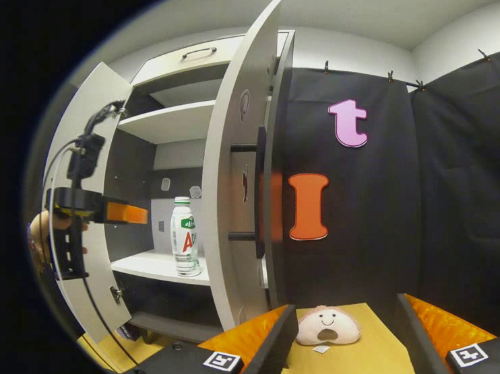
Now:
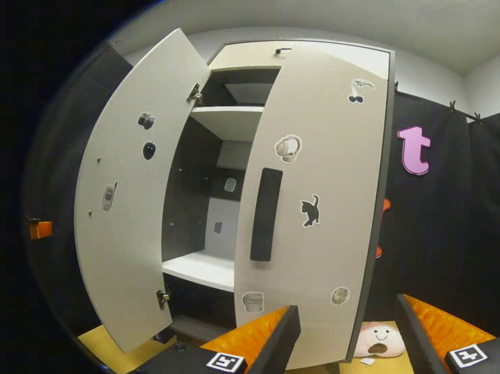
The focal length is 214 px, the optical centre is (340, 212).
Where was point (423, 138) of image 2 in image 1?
[358, 110]
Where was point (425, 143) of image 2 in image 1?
[360, 115]
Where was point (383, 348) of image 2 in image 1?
[333, 334]
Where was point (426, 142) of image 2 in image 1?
[362, 113]
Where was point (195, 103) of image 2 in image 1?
[120, 117]
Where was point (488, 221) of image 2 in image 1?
[442, 187]
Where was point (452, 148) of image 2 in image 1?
[392, 117]
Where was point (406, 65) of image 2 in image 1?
[345, 46]
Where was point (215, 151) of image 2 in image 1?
[150, 156]
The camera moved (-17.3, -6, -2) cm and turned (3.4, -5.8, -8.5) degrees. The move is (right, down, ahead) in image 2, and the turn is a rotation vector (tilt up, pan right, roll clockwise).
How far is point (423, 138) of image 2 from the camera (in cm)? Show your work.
Match in image 1: (358, 110)
Lens distortion: too large to triangulate
Estimated depth ≈ 102.3 cm
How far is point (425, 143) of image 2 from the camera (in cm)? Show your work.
Match in image 1: (360, 115)
Lens distortion: too large to triangulate
Estimated depth ≈ 102.6 cm
